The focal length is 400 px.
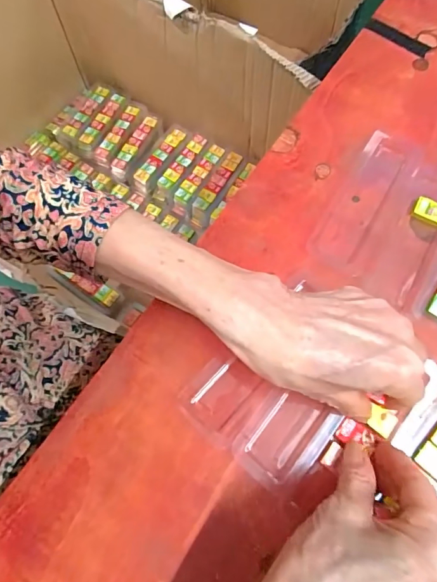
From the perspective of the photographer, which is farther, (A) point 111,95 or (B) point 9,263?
(A) point 111,95

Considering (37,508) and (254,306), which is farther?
(37,508)

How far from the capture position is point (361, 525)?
0.213 metres

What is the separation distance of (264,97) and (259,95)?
0.012 metres

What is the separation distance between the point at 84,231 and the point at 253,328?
12.0cm

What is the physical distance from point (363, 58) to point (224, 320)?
13.12 inches

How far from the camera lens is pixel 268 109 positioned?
55.1cm

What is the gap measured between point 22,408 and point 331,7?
1310 millimetres

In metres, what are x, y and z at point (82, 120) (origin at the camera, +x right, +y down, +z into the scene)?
(-0.251, -0.320, 0.702)

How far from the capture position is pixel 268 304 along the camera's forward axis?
0.718 ft

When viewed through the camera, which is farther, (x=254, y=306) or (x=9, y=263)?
(x=9, y=263)

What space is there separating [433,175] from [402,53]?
141mm

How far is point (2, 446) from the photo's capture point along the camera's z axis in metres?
0.315

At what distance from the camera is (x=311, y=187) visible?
0.339 metres

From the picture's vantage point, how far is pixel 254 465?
280mm

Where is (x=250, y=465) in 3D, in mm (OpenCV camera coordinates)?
(20, 111, 280)

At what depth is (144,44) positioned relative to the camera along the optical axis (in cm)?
62.4

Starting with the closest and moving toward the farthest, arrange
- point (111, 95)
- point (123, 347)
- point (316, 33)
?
point (123, 347) → point (111, 95) → point (316, 33)

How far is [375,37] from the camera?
0.393 m

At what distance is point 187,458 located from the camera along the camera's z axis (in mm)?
282

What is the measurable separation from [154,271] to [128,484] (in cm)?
14.6

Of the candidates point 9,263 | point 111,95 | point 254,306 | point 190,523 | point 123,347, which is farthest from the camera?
point 111,95

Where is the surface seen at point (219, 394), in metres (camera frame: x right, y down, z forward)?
(-0.001, 0.068, 0.292)
